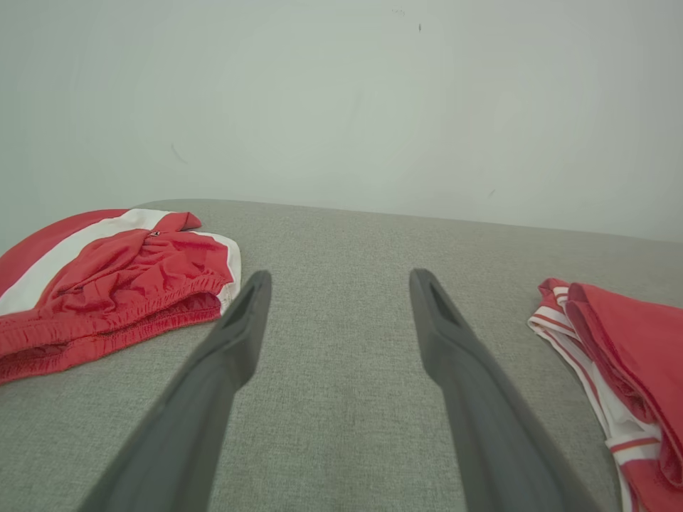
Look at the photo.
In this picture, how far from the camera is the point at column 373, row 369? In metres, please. 0.239
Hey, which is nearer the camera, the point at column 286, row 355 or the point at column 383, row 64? point at column 286, row 355
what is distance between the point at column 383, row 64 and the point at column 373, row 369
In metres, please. 0.499
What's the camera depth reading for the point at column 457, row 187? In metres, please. 0.640
